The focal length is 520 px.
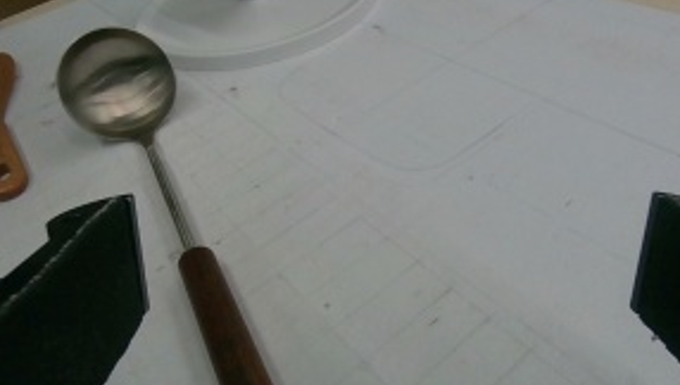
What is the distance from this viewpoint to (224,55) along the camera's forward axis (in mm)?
371

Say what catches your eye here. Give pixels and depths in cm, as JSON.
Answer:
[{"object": "steel ladle", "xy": [208, 286], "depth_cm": 21.3}]

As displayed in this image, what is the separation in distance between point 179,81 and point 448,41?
19.5cm

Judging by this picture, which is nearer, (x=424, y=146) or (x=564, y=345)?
(x=564, y=345)

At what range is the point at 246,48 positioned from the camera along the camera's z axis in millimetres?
374

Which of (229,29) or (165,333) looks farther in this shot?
(229,29)

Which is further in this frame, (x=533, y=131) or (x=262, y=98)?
(x=262, y=98)

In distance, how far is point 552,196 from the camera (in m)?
0.243

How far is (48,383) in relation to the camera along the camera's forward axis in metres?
0.065

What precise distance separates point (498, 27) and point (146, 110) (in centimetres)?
24.6

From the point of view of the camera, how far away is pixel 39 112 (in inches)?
14.77

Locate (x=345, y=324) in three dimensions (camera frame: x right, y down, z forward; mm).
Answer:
(2, 53, 209)

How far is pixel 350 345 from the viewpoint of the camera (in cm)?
20.2

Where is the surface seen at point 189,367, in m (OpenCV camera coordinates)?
(-0.060, 0.070, 0.205)

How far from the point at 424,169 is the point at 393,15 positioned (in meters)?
0.182

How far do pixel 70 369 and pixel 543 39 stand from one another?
13.61 inches

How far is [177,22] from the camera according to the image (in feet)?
1.404

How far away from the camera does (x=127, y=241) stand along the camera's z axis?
87mm
